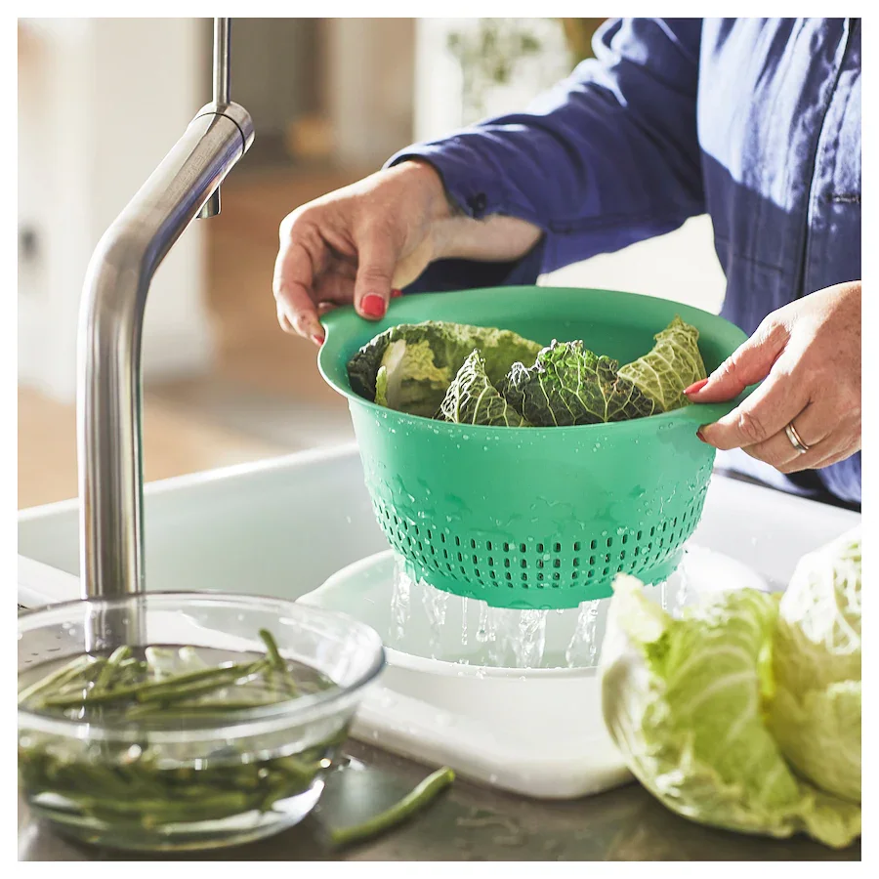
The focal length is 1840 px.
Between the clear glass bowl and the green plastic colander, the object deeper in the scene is the green plastic colander.
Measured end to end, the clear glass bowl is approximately 19.3cm.
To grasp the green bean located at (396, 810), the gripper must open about 0.9cm.
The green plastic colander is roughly 23.0cm across.
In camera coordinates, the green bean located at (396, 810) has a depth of 98.6cm.
